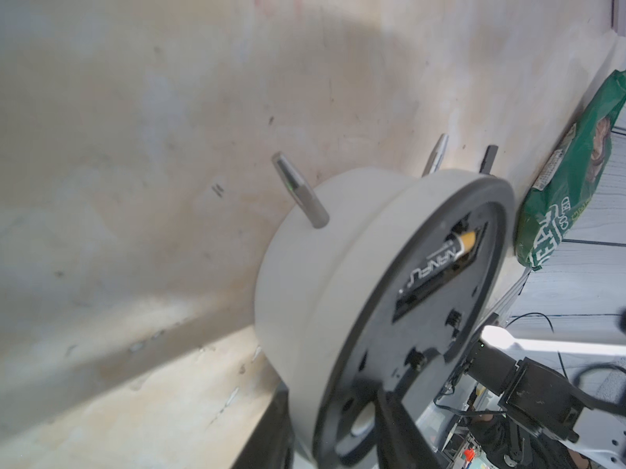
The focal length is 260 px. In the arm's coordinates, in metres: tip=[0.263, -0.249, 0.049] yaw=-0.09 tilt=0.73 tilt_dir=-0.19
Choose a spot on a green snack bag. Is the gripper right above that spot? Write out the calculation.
Green snack bag: at (562, 191)
Spot straight below the gripper: (326, 397)
Error right in the image ~ 0.373 m
Error up in the image ~ -0.014 m (measured parallel to the ground, though from here the point appears above the landing spot)
Image right, in the arm's axes = (cos(yaw), sin(yaw)) = (cos(-0.09), sin(-0.09)) = (0.996, -0.090)
Image up, in the arm's axes = (-sin(yaw), cos(yaw)) = (0.090, 0.996)
Move = error right * image right + error up * image up = 0.373 * (0.996, -0.090) + (-0.014) * (0.090, 0.996) = (0.370, -0.048) m
Target = tip + move = (0.263, -0.249) + (0.370, -0.048) = (0.633, -0.297) m
Length of the move = sqrt(0.370**2 + (-0.048)**2) = 0.373 m
Lined up (within 0.02 m)? 0.373 >= 0.02, so no
